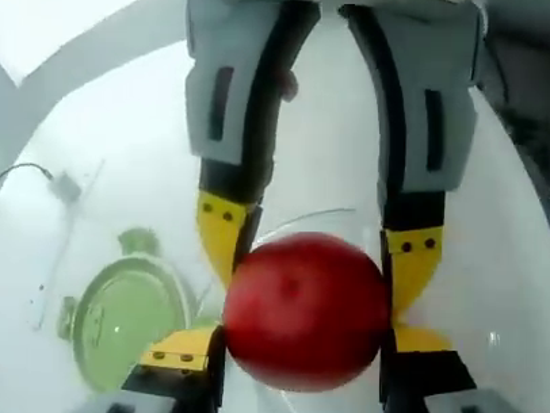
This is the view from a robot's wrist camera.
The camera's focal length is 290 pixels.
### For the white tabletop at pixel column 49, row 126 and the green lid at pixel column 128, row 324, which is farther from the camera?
the white tabletop

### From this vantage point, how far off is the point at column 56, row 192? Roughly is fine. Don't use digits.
three hundred forty-two millimetres

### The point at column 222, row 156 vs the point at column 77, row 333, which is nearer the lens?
the point at column 222, row 156

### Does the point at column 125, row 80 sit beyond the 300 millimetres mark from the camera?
yep

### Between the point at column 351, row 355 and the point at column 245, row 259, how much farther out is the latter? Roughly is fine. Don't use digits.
twenty-seven millimetres

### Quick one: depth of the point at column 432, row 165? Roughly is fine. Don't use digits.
eighty-six millimetres

